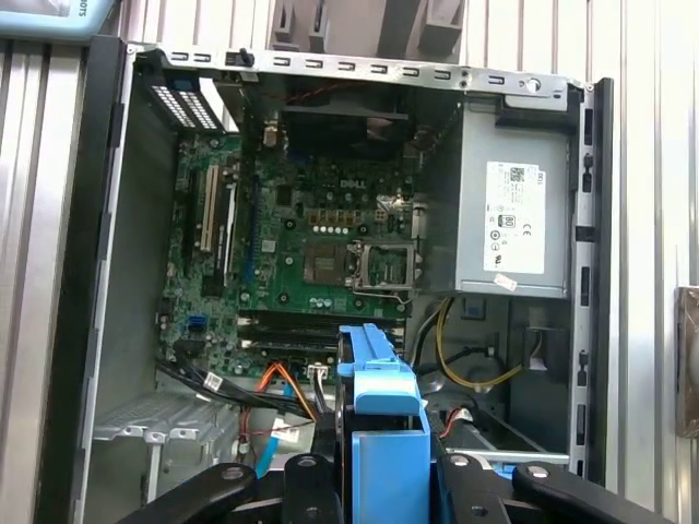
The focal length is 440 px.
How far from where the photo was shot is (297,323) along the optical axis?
425mm

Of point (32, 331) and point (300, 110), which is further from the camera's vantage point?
point (32, 331)

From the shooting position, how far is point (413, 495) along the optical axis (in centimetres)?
11.3

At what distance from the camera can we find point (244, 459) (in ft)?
1.210

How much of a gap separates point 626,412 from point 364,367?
44.4 centimetres

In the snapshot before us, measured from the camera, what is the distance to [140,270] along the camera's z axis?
0.373 m

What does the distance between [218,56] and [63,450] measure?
0.272 m

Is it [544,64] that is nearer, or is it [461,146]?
[461,146]

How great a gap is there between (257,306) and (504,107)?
28.1 cm

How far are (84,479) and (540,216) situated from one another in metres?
0.347

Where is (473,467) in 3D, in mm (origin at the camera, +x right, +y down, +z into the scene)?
(32, 51, 110)

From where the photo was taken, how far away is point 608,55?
0.487 m

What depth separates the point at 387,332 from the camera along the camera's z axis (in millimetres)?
420

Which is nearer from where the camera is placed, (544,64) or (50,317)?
(50,317)

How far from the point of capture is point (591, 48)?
48.7cm

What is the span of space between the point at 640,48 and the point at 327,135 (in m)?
0.405

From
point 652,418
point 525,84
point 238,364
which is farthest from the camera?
point 652,418

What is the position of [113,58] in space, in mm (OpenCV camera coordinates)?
(-156, -139, 286)

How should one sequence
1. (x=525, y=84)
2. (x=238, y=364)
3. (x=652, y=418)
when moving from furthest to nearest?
(x=652, y=418), (x=238, y=364), (x=525, y=84)

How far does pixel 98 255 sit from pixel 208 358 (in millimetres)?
177

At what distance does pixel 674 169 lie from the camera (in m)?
0.478

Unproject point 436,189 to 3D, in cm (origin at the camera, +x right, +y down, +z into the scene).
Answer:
(7.8, -6.8, 37.9)

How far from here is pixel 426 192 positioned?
1.391 ft
